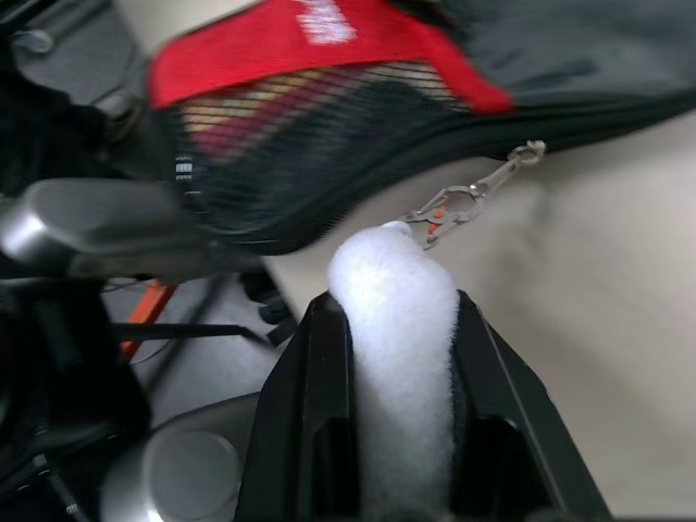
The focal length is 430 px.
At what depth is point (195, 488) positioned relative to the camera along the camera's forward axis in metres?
0.284

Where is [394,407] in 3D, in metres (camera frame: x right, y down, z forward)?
(0.008, 0.022, 0.064)

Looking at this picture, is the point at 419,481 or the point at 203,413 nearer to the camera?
the point at 419,481

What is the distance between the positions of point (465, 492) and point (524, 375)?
19 mm

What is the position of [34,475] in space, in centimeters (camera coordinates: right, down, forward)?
(-20.0, 13.9, 27.6)

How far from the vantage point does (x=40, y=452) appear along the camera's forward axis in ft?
0.921

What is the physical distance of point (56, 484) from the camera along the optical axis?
280mm

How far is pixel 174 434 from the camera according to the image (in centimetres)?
30.0

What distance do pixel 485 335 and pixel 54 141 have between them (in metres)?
1.039

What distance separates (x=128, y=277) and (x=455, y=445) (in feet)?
1.486

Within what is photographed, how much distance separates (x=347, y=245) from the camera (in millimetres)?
86

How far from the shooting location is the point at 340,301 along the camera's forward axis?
0.254 ft

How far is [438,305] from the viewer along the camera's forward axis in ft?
0.233

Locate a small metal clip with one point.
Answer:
(467, 198)

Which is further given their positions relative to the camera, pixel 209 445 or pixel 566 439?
pixel 209 445

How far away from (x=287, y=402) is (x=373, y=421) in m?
0.014

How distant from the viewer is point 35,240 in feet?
1.179

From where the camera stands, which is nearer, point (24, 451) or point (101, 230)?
point (24, 451)
